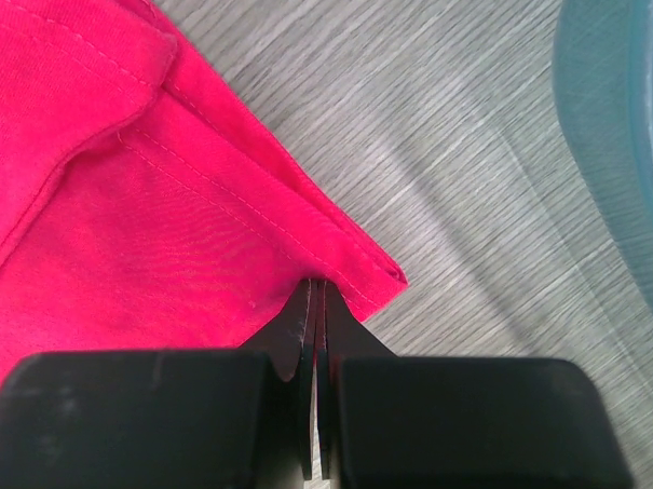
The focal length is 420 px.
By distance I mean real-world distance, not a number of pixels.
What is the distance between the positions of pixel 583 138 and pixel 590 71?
0.02 m

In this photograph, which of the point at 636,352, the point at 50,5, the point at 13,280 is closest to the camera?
the point at 50,5

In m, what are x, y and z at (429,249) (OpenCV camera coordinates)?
(0.037, 0.002, 0.152)

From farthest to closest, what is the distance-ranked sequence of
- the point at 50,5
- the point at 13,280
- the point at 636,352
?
the point at 636,352 > the point at 13,280 > the point at 50,5

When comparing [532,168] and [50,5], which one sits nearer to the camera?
[50,5]

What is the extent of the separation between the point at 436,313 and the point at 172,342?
97 mm

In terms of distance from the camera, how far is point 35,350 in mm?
145

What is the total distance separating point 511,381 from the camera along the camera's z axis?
3.4cm

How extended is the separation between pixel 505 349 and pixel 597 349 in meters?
0.04

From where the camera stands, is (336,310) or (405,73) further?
(405,73)

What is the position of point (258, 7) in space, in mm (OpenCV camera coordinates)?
(-20, -71, 125)

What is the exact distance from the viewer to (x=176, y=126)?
0.415 ft

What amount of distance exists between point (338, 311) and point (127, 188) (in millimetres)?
77

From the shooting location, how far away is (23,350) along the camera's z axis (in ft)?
0.47

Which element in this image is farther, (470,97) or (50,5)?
(470,97)

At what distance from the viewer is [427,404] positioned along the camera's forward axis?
0.03 m

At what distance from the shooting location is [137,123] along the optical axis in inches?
4.95

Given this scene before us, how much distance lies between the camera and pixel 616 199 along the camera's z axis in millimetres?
153

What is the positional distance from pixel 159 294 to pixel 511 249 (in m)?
0.13

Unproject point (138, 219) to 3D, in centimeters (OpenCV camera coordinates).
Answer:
(-6.1, -0.8, 13.6)

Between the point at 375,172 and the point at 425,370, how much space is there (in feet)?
0.37

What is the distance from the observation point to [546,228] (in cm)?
15.3

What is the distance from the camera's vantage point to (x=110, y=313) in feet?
0.47
